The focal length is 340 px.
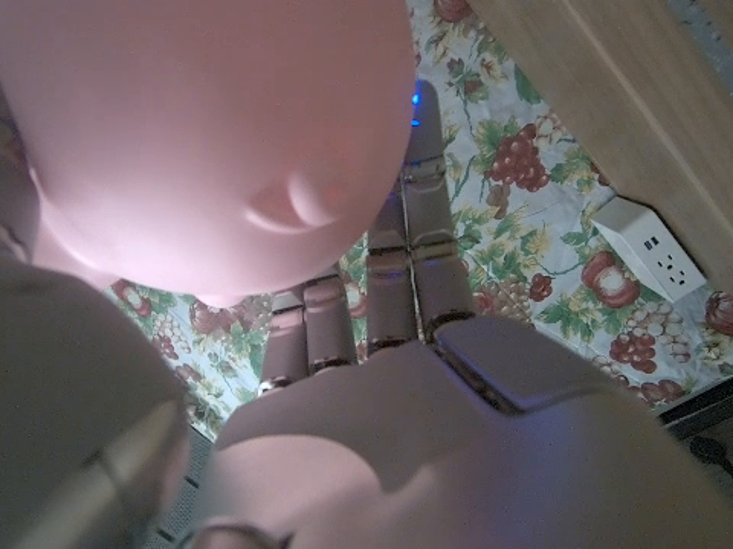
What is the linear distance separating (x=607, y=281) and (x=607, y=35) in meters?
0.40

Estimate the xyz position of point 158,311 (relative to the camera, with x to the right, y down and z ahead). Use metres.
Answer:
(-0.403, 0.067, 0.604)

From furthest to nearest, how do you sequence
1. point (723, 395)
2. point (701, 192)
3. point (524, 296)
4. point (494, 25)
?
point (723, 395) → point (524, 296) → point (494, 25) → point (701, 192)

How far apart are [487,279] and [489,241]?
6.0cm

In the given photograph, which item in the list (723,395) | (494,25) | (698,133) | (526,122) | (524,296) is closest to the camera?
(698,133)

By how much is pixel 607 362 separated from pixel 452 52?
20.64 inches

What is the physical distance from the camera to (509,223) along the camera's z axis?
572mm

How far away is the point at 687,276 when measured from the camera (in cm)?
54.0

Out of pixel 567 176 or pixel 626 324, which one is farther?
pixel 626 324

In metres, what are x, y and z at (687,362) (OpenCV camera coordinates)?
(0.489, 0.127, 0.609)

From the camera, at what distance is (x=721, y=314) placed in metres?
0.59

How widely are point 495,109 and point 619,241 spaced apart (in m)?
0.25

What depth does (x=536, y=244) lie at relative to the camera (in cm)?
58.9

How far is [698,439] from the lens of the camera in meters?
1.86

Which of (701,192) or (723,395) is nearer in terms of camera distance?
(701,192)

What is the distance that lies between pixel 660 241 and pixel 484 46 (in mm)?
334

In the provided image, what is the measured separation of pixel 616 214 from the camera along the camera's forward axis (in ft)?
1.79

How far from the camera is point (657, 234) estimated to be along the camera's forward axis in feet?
1.69

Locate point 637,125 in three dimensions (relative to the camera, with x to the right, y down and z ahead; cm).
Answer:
(26.3, -13.5, 38.8)

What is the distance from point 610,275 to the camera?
2.021ft

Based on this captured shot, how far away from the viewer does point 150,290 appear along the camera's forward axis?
0.59 metres

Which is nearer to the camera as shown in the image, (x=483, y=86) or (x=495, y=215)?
(x=483, y=86)

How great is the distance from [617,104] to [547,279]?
280mm
